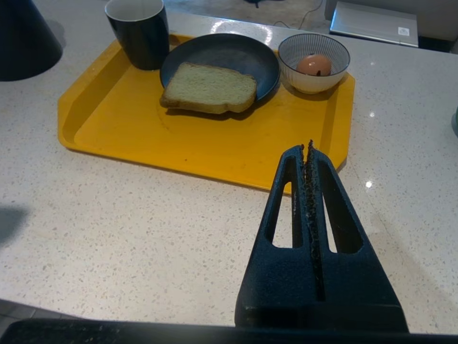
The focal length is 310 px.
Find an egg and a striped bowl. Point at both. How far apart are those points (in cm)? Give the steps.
Egg: at (314, 65), depth ~ 49.9 cm
Striped bowl: at (303, 44), depth ~ 51.7 cm
Difference in the image plane ~ 4.4 cm
Depth difference = 51.7 - 49.9 = 1.8 cm
Straight-line distance = sqrt(difference in the image plane**2 + depth difference**2) = sqrt(4.4**2 + 1.8**2) = 4.8 cm
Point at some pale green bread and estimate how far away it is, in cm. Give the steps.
Pixel: (208, 89)
Edge pixels: (168, 84), (255, 95)
Span in pixels = sqrt((255 - 168)**2 + (95 - 84)**2) = 88 px
Physical span ~ 13.6 cm
Distance from the camera = focal length * physical span / span in pixels = 310 * 13.6 / 88 = 47.9 cm
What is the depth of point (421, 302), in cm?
33.5
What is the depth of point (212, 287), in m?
0.334
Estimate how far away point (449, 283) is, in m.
0.348
